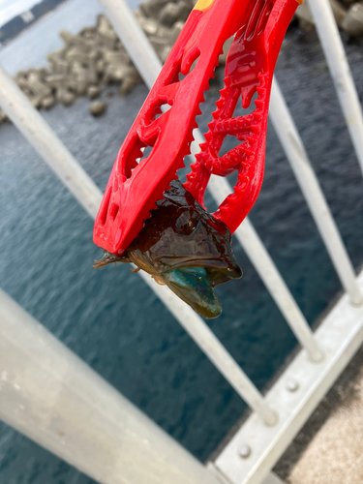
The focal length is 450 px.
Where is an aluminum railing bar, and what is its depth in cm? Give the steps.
Position in the image: (269, 276)
Endpoints: (215, 177), (319, 359)
Apparent size = √((319 − 215)² + (359 − 177)²) = 210 px
True size ≈ 38.0 cm
Distance = focal length × true size / apparent size = 450 × 38.0 / 210 = 81.4 cm
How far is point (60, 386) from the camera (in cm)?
56.8
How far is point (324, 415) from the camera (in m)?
1.040
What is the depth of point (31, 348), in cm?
54.5
